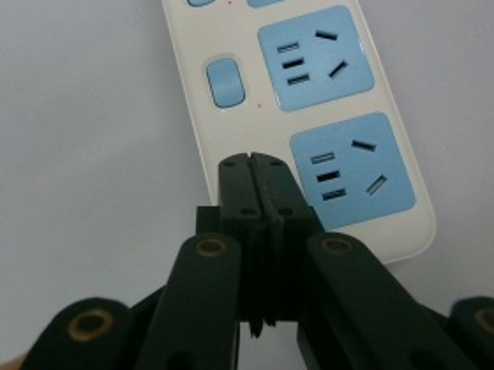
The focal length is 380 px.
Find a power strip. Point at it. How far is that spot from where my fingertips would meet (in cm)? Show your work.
Where the fingertips would meet: pixel (251, 184), depth ~ 11.4 cm
Power strip: pixel (290, 97), depth ~ 13.6 cm
Forward = object depth - fingertip depth = 13.6 - 11.4 = 2.2 cm
Right of the fingertips ~ 1.6 cm
Down from the fingertips ~ -2.9 cm
Straight-line distance = sqrt(forward**2 + right**2 + down**2) = sqrt(2.2**2 + 1.6**2 + (-2.9)**2) = 4.0 cm
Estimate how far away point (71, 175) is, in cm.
17.1
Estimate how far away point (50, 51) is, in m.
0.184
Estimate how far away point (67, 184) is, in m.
0.171
